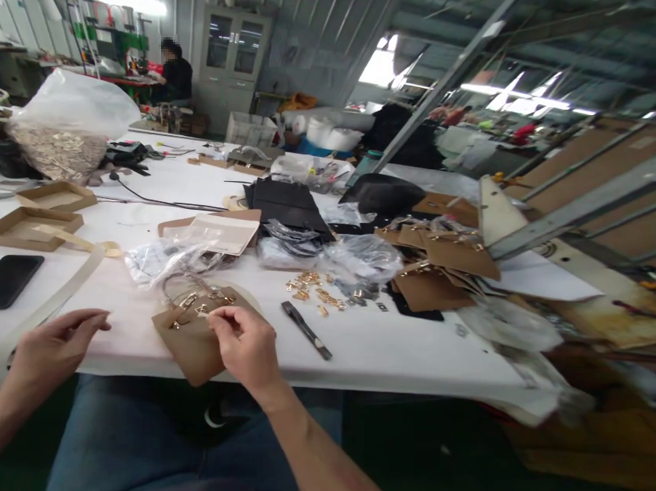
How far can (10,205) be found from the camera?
399 millimetres

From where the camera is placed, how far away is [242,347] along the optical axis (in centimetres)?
30.2

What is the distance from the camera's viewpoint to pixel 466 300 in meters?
0.854

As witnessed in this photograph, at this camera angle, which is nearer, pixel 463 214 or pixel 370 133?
pixel 463 214

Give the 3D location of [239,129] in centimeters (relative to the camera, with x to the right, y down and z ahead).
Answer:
(-95.0, -173.8, 258.7)

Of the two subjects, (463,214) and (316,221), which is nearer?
(316,221)

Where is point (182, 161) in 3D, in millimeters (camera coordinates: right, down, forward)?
(-658, -535, 996)

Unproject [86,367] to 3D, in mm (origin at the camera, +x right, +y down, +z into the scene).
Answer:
(-407, 291, 300)

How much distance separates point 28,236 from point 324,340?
0.736 m

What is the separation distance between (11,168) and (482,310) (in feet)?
4.872

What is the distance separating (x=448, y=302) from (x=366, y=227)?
1.205 ft

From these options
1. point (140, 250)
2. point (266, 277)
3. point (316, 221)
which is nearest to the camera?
point (140, 250)

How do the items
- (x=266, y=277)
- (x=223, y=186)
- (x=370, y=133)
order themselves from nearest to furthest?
(x=266, y=277) < (x=223, y=186) < (x=370, y=133)

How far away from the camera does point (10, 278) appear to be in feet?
0.962

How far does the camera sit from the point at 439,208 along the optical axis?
1476 millimetres

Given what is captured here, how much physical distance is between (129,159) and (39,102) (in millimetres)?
365

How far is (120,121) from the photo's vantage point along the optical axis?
0.637 m

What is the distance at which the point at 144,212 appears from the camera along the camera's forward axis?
2.029ft

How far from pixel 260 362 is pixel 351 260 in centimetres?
44.4

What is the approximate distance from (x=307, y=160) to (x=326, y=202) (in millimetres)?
303

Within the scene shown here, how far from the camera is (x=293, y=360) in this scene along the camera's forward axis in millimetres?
470

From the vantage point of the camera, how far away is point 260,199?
0.825 m

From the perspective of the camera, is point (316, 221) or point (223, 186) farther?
point (223, 186)
